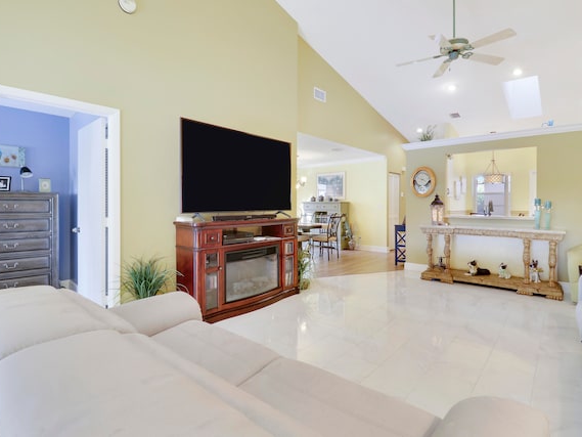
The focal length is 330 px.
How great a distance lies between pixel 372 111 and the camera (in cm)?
725

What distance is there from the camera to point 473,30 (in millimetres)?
4308

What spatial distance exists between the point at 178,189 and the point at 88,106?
1089 mm

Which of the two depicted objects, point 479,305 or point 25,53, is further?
point 479,305

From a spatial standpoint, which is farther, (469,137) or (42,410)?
(469,137)

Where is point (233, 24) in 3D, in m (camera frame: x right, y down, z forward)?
(-0.71, -2.41, 4.04)

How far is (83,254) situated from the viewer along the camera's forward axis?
3.62 m

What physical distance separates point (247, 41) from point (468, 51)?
265 centimetres

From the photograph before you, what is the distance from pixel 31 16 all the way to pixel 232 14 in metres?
2.17

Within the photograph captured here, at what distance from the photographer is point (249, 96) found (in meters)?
4.26

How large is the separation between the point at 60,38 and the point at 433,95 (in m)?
5.78

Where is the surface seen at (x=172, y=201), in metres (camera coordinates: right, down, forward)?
(-1.27, -0.19, 3.50)

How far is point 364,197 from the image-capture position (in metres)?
8.43

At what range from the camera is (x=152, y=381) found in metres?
0.67

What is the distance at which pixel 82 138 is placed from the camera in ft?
11.9

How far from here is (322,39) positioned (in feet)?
17.5

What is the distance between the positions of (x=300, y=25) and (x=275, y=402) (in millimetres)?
5348

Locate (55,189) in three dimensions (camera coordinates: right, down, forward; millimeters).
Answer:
(-3161, -385, 4418)

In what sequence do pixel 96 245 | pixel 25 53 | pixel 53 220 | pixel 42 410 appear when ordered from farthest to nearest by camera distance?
pixel 53 220, pixel 96 245, pixel 25 53, pixel 42 410

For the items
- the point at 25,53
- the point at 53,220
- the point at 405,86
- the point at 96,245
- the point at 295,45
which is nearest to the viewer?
the point at 25,53

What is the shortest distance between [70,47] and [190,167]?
1361mm

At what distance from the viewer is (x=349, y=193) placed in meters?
8.75

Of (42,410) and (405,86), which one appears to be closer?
(42,410)
